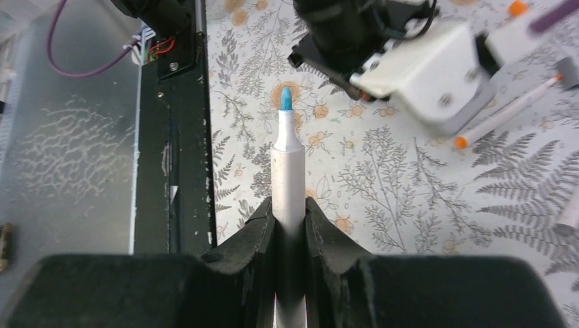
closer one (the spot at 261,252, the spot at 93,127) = spot at 261,252
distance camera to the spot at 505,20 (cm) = 31.4
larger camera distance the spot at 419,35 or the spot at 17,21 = spot at 17,21
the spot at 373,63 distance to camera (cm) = 19.8
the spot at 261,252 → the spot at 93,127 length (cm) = 54.2
